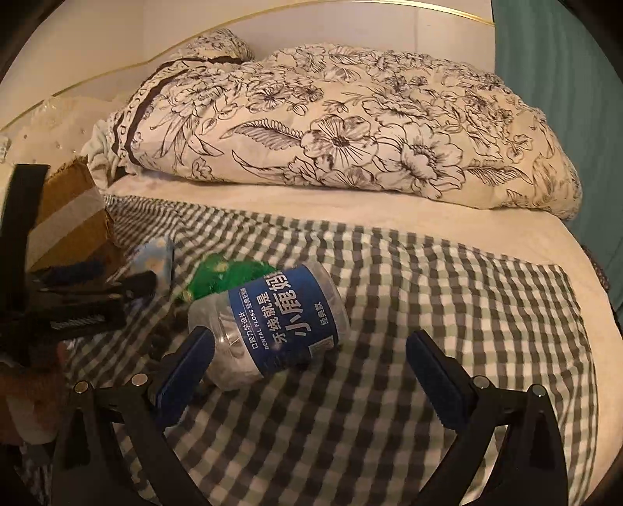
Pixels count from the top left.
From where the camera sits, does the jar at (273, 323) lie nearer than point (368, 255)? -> Yes.
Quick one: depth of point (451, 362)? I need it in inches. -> Its depth is about 3.0 in.
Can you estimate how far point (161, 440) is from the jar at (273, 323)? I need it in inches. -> Straight line: 3.3 in.
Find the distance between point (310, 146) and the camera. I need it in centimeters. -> Maybe 30.3 cm.
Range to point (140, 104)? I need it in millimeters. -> Maybe 350 mm.
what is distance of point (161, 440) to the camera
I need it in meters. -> About 0.042 m from the camera.
